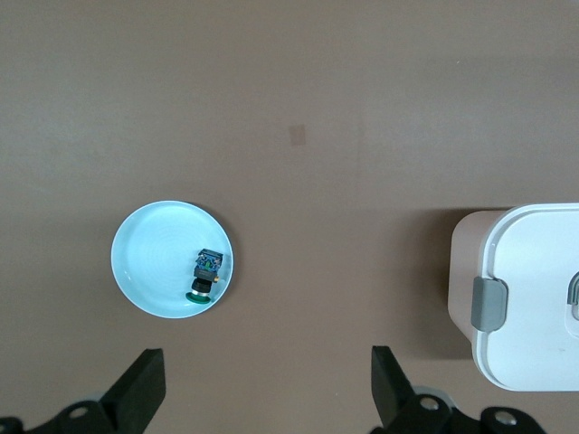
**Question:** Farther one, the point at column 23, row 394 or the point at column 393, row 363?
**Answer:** point at column 23, row 394

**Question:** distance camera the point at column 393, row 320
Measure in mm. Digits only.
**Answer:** 574

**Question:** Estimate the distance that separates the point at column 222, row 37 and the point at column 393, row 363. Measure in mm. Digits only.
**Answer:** 513

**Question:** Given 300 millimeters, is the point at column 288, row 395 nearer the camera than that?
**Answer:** No.

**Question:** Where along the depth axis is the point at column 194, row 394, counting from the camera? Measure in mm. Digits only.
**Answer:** 583

